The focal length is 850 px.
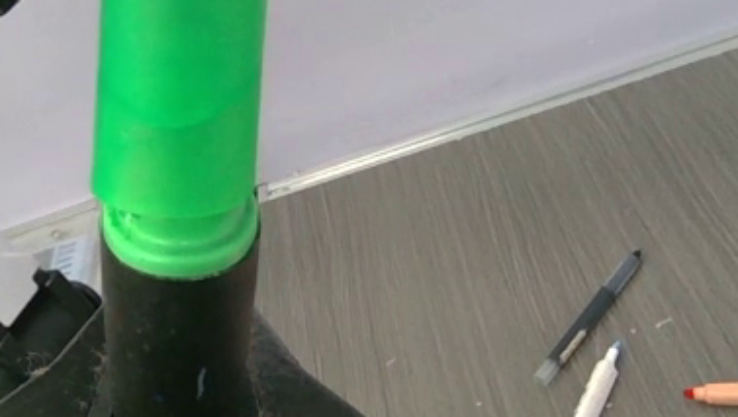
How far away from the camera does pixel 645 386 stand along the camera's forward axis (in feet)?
1.72

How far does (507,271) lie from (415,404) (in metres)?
0.12

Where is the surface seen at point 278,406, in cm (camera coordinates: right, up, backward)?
(-1.0, -2.2, -9.4)

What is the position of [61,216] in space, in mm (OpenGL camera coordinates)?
(-318, -8, -840)

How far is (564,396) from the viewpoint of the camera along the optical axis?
0.53m

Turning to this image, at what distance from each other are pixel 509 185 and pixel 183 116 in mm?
629

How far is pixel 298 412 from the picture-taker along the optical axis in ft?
0.30

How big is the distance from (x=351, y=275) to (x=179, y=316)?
0.58 metres

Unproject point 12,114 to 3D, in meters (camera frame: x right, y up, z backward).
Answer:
(-0.342, 0.091, -0.769)

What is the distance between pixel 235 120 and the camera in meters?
0.07

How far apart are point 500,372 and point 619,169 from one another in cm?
19.6

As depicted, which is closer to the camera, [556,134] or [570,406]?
[570,406]

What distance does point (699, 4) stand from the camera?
801mm

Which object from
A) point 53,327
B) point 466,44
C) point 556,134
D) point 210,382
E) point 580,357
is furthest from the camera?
point 466,44

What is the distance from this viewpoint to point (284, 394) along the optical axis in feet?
0.32

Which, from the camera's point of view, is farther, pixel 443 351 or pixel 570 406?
pixel 443 351

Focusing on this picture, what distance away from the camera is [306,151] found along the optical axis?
0.84 metres

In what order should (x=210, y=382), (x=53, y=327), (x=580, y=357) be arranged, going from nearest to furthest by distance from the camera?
(x=210, y=382)
(x=53, y=327)
(x=580, y=357)

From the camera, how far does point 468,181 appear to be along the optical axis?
70.5 centimetres

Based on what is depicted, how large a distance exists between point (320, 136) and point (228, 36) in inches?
30.26

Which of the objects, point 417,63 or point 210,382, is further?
point 417,63

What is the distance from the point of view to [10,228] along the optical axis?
0.85m
